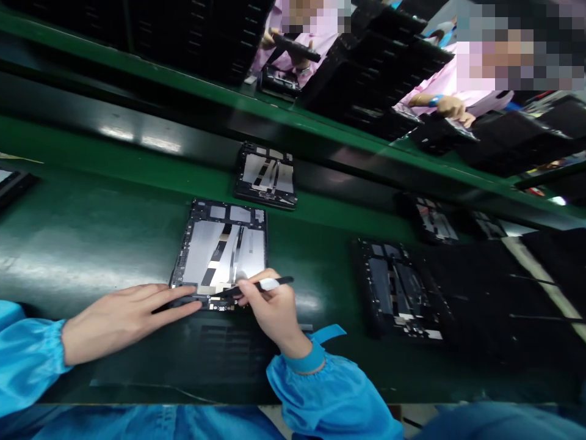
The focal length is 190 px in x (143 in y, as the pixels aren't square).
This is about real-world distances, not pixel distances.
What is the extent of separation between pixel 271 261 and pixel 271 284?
11.6cm

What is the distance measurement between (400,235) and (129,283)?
0.66 metres

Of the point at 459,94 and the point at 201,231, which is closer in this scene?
the point at 201,231

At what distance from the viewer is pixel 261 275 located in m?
0.26

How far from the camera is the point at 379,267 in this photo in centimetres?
50.0

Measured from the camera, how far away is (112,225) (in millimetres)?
247

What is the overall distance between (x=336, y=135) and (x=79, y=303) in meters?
1.02

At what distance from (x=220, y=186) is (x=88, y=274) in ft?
1.05

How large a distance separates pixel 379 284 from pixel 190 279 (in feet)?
1.25

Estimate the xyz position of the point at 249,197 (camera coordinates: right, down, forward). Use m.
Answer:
(-0.096, -0.065, 0.418)

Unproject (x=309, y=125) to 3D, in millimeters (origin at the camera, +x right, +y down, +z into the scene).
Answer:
(50, -485, 810)

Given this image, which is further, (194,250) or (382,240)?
(382,240)

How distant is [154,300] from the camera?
0.19 m

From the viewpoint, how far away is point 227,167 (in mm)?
458

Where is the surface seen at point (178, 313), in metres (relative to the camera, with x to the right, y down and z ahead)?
(-0.141, 0.157, 0.212)

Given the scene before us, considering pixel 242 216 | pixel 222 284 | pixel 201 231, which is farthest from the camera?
pixel 242 216

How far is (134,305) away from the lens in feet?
0.57

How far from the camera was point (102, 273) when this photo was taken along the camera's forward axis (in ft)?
0.69

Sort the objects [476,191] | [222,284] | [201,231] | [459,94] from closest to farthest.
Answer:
[222,284]
[201,231]
[459,94]
[476,191]

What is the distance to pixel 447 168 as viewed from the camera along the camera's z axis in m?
1.31

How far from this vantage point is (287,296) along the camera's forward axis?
25.6 cm

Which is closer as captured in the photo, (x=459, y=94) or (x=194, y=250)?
(x=194, y=250)

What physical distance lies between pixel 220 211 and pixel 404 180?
1172mm
